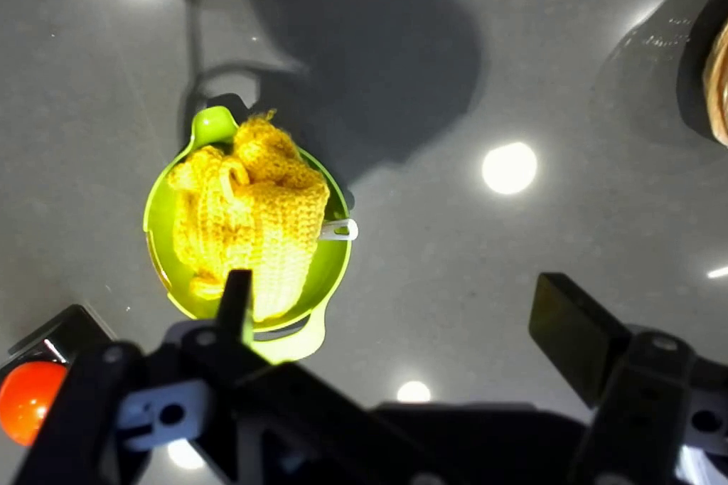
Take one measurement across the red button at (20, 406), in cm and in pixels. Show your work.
True size ≈ 7.4 cm
Opposite edges: (7, 434), (42, 361)
Size in pixels = √((42 - 7)² + (434 - 361)²) = 81 px
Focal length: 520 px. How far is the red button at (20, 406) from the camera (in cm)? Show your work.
Depth = focal length · true size / size in pixels = 520 · 7.4 / 81 = 47.5 cm
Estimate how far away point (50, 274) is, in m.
0.563
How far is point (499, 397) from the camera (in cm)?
60.7
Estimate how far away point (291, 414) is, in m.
0.084
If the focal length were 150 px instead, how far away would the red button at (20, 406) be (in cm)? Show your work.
Depth = focal length · true size / size in pixels = 150 · 7.4 / 81 = 13.7 cm
